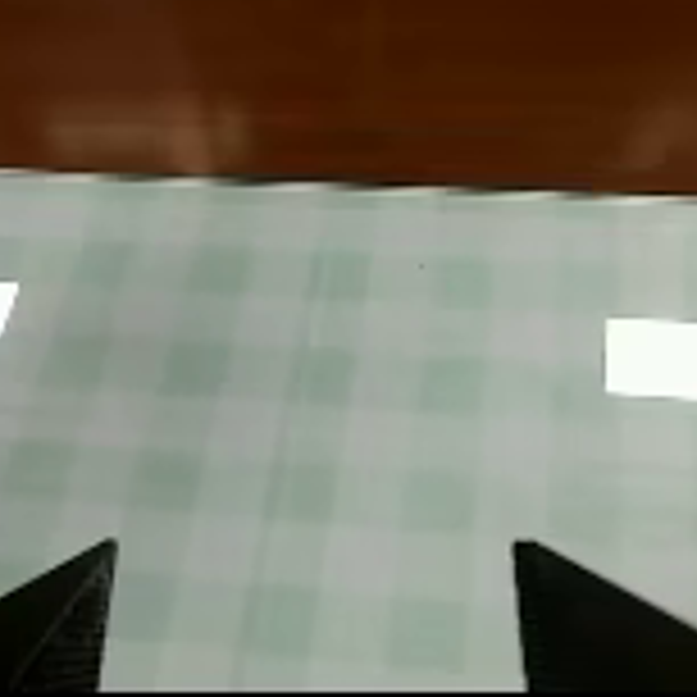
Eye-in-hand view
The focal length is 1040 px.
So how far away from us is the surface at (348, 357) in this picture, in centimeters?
About 63.0 cm.
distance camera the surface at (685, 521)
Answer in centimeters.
Looks like 55.9 cm.
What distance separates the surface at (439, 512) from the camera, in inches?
I'd say 22.4 in.
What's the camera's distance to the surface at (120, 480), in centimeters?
Looks like 59.5 cm.
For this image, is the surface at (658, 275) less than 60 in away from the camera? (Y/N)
Y
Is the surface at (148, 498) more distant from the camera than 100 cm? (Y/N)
N
